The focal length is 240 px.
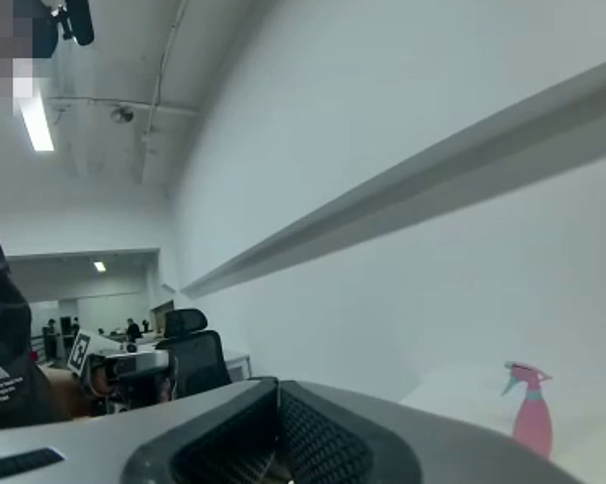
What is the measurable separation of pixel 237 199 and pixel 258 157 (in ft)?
1.04

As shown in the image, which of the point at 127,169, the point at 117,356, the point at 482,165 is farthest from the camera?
the point at 127,169

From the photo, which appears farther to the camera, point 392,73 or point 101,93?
point 101,93

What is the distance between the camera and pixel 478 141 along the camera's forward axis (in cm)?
62.5

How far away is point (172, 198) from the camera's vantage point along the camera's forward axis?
3007 mm

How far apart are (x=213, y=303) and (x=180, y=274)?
76.7cm

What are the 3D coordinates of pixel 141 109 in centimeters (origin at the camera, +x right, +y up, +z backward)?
(-149.3, 131.1, -191.1)

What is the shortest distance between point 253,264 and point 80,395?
1428 mm

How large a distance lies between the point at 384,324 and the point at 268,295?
2.720 ft

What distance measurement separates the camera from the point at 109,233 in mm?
2587

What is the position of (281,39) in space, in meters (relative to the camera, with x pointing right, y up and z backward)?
(-0.091, 1.094, -1.126)

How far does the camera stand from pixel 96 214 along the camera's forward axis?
2548 mm

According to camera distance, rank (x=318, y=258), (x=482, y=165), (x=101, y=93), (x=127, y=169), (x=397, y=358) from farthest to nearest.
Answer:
1. (x=127, y=169)
2. (x=101, y=93)
3. (x=318, y=258)
4. (x=397, y=358)
5. (x=482, y=165)

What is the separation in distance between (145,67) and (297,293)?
7.731 ft

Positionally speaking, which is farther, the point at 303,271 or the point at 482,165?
the point at 303,271

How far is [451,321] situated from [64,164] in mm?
4025

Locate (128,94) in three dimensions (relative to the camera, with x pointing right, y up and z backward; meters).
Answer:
(-1.654, 1.501, -1.880)

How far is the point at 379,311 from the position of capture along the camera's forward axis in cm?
92.1

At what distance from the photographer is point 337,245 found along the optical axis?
3.597 ft

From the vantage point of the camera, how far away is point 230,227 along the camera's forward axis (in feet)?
5.08

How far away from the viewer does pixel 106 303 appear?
3.85 m

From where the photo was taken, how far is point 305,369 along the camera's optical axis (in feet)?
4.09

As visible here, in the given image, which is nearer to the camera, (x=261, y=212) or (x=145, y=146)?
(x=261, y=212)
